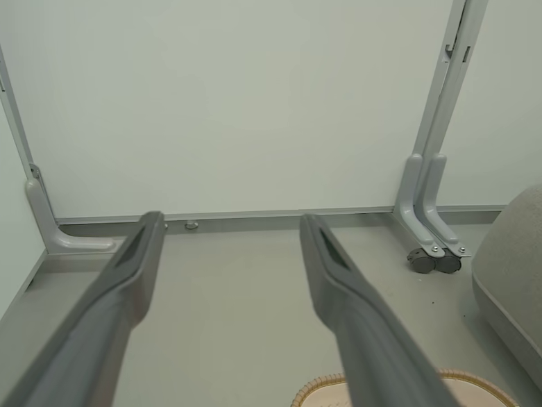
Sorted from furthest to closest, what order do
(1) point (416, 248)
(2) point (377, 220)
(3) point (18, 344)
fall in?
(2) point (377, 220) → (1) point (416, 248) → (3) point (18, 344)

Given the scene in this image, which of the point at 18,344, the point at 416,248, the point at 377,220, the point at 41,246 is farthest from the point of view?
the point at 377,220

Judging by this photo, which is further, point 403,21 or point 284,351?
point 403,21

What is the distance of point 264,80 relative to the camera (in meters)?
0.757

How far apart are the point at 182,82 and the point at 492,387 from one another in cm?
73.1

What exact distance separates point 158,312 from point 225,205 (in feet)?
1.061

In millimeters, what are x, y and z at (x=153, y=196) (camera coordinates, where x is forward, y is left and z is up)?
(843, 297, 17)

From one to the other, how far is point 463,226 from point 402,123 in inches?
16.15

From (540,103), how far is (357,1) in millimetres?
551

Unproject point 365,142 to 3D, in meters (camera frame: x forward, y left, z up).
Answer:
(0.885, -0.232, 0.150)

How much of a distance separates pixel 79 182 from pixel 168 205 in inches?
8.93

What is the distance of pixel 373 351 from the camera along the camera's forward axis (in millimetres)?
71

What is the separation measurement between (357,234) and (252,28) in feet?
1.991

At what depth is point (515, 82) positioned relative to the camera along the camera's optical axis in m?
0.875

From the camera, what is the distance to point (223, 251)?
2.918 feet

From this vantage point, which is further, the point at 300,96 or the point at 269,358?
the point at 300,96

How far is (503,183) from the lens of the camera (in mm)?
1026

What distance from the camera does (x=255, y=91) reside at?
0.764m

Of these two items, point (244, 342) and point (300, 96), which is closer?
point (244, 342)

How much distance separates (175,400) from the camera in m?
0.552

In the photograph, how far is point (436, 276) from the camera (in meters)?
0.881

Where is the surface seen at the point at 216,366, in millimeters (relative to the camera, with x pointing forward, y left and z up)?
(613, 98, -299)

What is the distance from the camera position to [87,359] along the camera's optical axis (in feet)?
0.193
